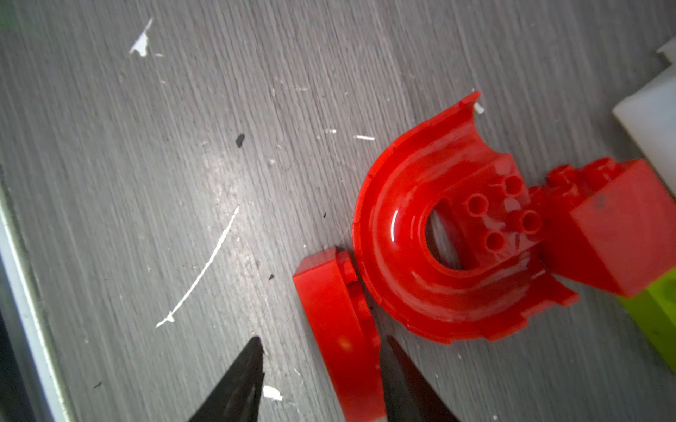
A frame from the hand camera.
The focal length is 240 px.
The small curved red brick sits 1 cm from the gripper's fingertips.
